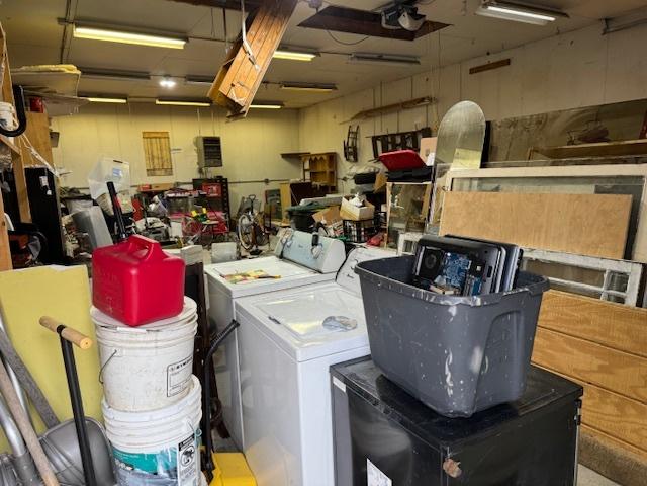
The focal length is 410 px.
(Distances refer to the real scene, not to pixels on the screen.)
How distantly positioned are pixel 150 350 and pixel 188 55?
5.40 m

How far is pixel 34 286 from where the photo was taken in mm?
1674

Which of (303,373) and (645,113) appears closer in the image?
(303,373)

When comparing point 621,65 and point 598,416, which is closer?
point 598,416

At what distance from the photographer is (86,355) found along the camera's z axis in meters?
1.78

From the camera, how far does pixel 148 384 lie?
1.37m

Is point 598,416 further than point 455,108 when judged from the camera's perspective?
No

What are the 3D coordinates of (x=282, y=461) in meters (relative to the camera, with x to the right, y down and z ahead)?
(-0.17, 0.90, 1.70)

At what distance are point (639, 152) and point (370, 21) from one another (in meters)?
3.44

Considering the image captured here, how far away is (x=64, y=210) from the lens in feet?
18.6

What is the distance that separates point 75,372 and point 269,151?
10.1 meters

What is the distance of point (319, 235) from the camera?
2625 mm

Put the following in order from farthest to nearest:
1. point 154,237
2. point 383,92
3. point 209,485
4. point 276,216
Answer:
point 276,216
point 383,92
point 154,237
point 209,485

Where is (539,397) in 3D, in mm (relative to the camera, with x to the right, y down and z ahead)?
(632, 451, 1208)

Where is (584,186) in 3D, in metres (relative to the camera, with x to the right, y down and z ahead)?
(1.34, -0.29, 2.12)

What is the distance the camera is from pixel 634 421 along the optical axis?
186 centimetres

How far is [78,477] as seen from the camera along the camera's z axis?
57.9 inches

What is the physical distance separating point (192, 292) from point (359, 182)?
379 centimetres

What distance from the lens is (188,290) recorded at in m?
2.22

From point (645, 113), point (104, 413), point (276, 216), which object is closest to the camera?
point (104, 413)

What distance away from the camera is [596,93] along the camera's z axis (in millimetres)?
4922

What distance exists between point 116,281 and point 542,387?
1.38m

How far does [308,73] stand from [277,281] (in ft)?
18.6
